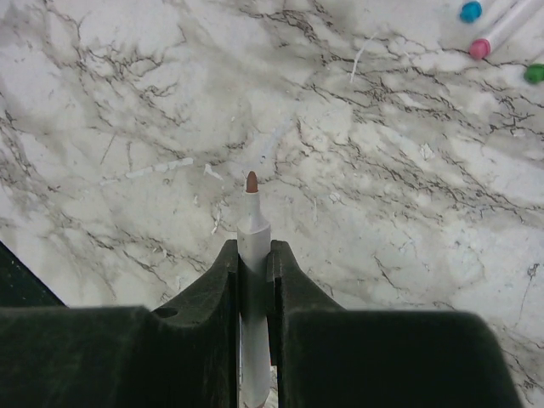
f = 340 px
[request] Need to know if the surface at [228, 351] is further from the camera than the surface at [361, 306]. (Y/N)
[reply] N.
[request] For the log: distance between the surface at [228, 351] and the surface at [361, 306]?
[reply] 170 mm.
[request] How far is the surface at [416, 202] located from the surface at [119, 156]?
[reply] 239 mm.
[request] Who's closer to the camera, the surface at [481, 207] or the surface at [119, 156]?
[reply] The surface at [481, 207].
